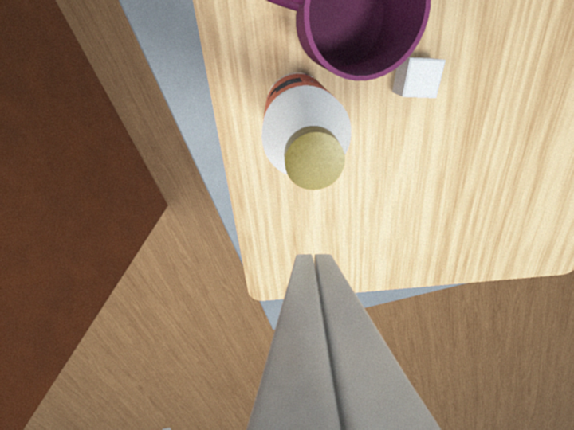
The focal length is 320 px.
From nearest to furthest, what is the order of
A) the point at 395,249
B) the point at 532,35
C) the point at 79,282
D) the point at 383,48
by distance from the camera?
1. the point at 383,48
2. the point at 532,35
3. the point at 395,249
4. the point at 79,282

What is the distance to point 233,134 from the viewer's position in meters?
0.31

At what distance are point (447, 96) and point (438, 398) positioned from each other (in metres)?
1.74

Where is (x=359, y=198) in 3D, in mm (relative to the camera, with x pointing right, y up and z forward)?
(78, 18, 344)

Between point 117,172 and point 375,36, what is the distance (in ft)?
2.41

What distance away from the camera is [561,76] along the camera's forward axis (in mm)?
291

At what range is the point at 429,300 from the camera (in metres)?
1.26

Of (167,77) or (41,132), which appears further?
(41,132)

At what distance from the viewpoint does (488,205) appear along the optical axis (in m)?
0.35

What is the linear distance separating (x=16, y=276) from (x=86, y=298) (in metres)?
0.14

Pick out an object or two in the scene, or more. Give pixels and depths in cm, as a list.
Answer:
- mug (359, 33): 26.6 cm
- bottle (310, 143): 15.3 cm
- cube (418, 77): 26.0 cm

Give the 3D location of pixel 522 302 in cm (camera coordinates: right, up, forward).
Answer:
(94.1, -35.2, 127.8)

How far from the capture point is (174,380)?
4.727 feet

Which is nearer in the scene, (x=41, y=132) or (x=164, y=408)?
(x=41, y=132)

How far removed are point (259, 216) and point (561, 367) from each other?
6.133ft

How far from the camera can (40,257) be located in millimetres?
530

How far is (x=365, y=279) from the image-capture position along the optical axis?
15.68 inches

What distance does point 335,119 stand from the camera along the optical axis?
0.18 metres
